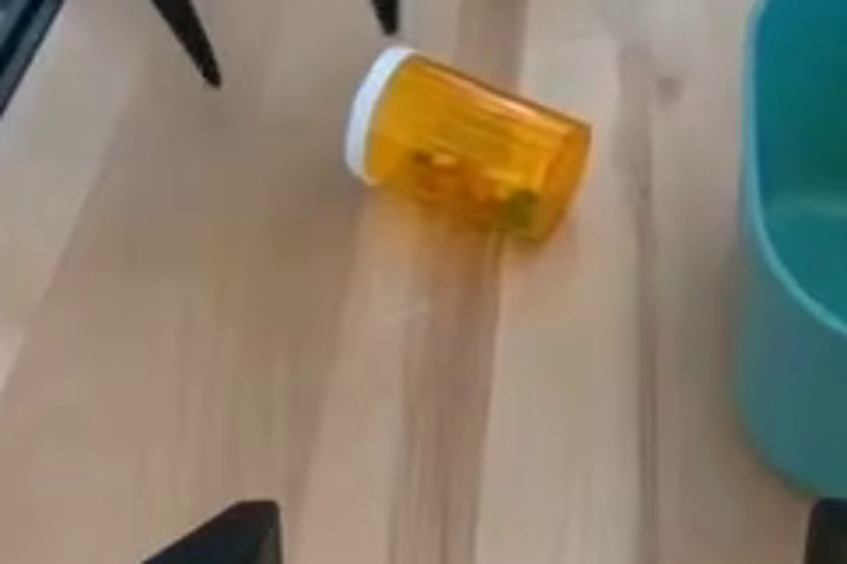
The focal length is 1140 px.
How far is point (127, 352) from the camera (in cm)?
33.4
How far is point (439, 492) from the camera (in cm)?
30.2
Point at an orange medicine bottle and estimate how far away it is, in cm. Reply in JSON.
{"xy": [477, 152], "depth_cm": 34.7}
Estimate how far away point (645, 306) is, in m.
0.342
